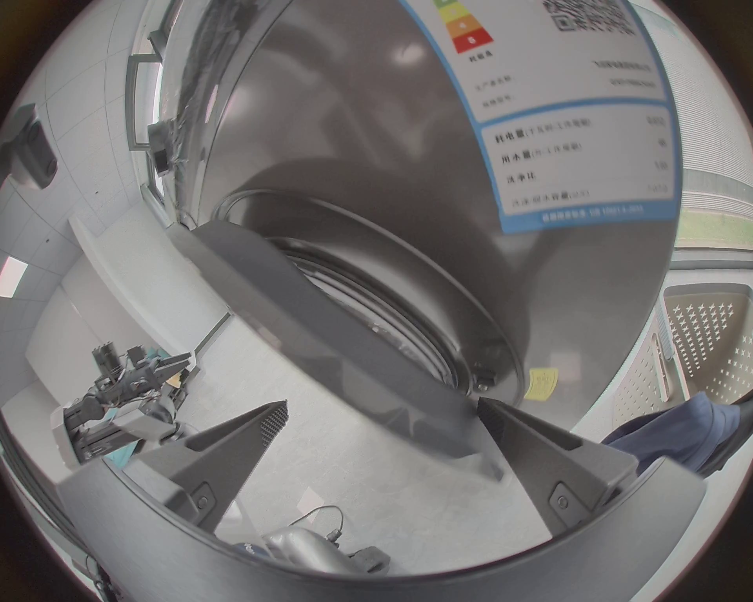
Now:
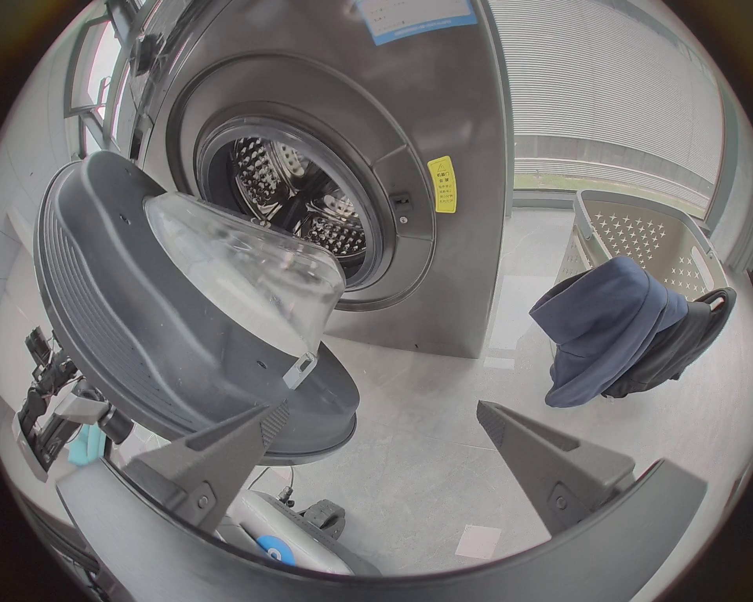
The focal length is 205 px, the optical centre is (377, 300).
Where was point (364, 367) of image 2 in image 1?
[414, 454]
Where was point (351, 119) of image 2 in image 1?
[436, 306]
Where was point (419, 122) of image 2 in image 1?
[534, 335]
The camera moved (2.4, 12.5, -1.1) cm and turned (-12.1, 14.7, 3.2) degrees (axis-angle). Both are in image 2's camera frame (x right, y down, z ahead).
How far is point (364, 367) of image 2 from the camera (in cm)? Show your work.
Same point in image 1: (414, 454)
Lens distortion: too large to triangulate
Estimated depth ~ 61.5 cm
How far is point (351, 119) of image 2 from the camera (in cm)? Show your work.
Same point in image 1: (436, 306)
Lens distortion: too large to triangulate
Estimated depth ~ 13.2 cm
